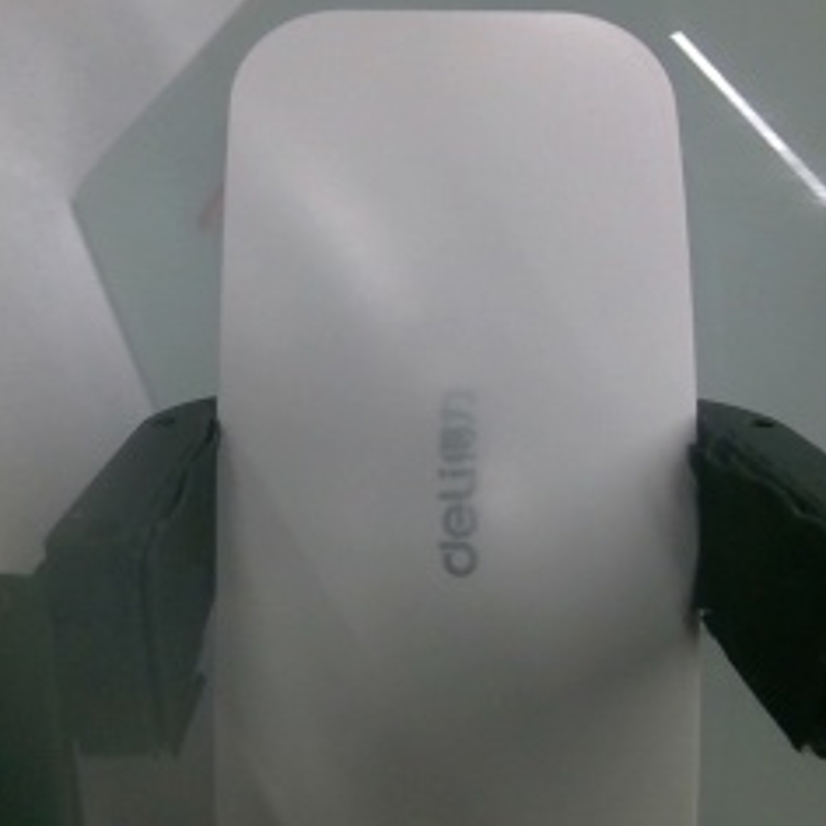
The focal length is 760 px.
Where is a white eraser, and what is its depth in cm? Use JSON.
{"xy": [460, 666], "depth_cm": 7.6}
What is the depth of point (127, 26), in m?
0.246
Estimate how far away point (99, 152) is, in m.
0.209
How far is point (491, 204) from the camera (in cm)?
9.4
